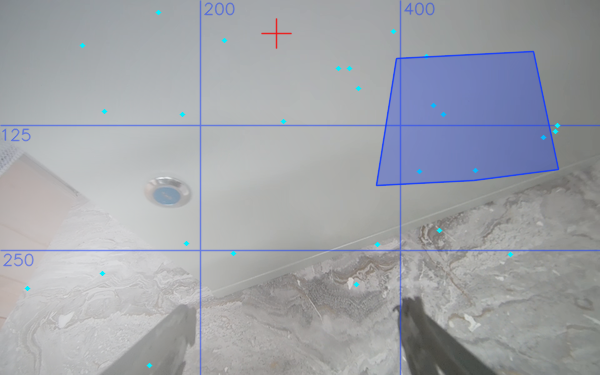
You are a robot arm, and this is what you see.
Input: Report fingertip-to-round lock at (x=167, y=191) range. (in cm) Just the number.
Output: 10.6
